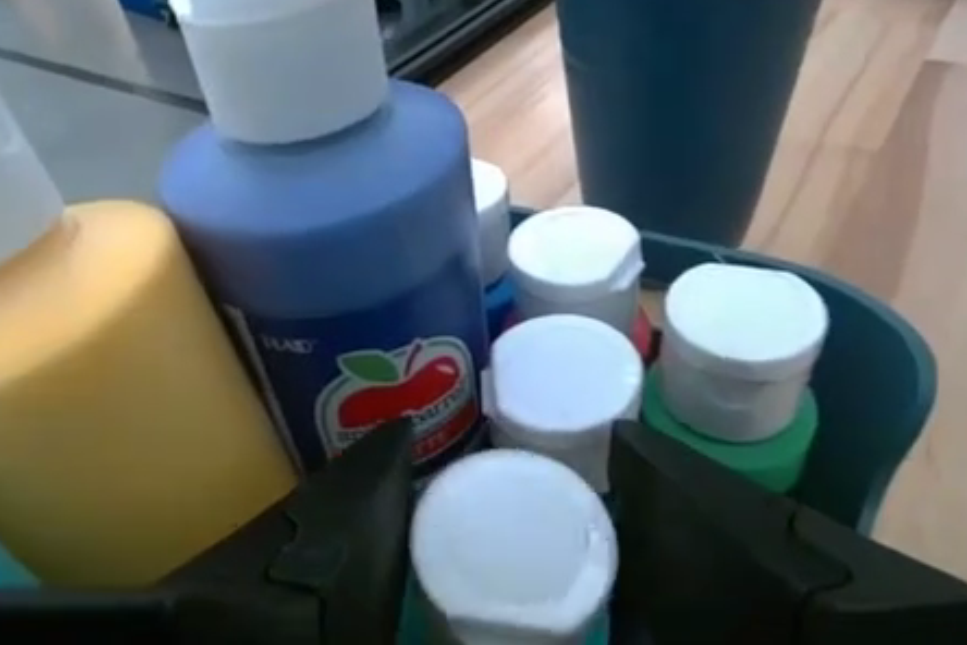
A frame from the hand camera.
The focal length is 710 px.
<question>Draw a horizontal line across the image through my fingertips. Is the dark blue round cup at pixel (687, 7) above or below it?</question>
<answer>Above</answer>
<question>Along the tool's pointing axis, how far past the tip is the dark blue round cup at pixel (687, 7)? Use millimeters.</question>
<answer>112 millimeters</answer>
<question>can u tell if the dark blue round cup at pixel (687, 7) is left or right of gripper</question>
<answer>Right</answer>
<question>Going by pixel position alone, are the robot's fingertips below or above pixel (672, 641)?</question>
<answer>Above</answer>
